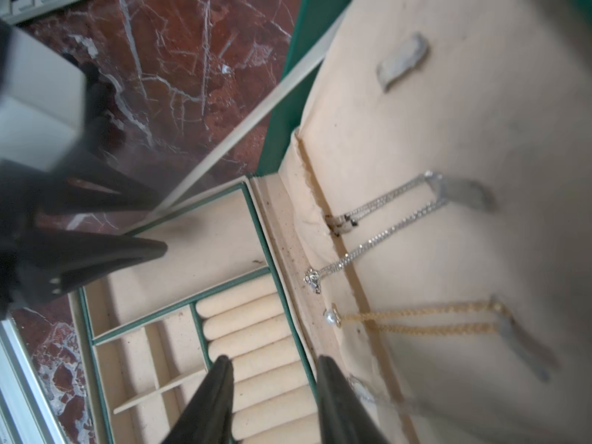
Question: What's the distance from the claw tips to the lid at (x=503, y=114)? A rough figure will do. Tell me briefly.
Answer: The gap from the gripper tips to the lid at (x=503, y=114) is around 10 cm.

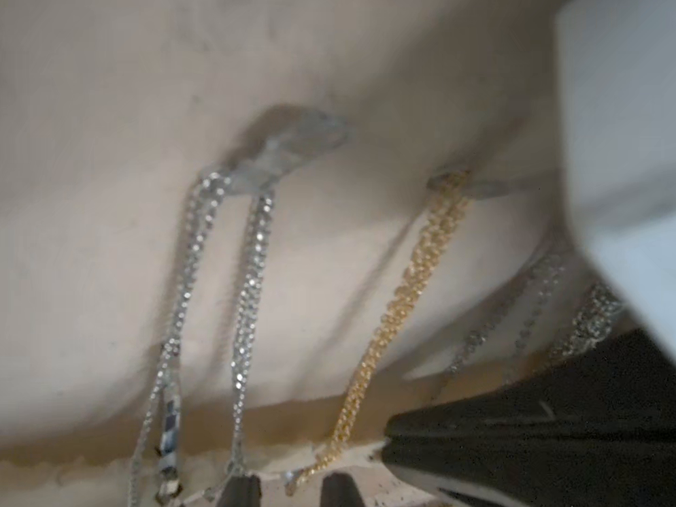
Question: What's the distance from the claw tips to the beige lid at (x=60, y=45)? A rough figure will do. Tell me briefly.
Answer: The gap from the gripper tips to the beige lid at (x=60, y=45) is around 9 cm.

